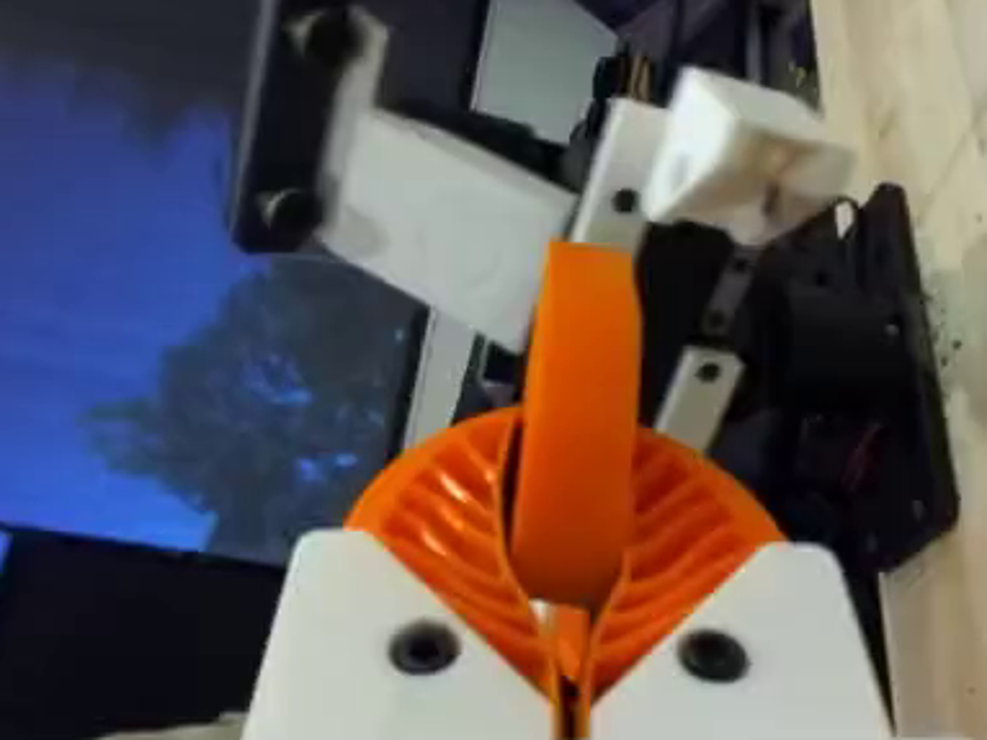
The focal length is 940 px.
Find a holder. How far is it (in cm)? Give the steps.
Location: (738, 145)
Edges: (731, 232), (773, 91)
Size in the image = √((773 − 731)² + (232 − 91)²) = 147 px
Actual size ≈ 3.9 cm
Depth = focal length × actual size / size in the image = 940 × 3.9 / 147 = 24.9 cm
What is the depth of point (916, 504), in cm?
41.6
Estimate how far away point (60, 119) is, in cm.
233.3
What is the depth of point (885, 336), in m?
0.443
